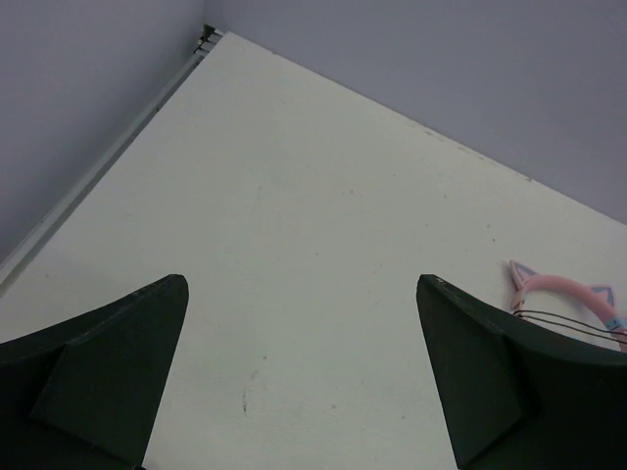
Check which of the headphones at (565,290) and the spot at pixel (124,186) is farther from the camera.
The headphones at (565,290).

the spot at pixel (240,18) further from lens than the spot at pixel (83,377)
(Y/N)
Y.

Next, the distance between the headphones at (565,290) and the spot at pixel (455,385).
0.603 m.

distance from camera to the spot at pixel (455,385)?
0.111 m.

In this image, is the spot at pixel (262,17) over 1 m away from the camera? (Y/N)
N.

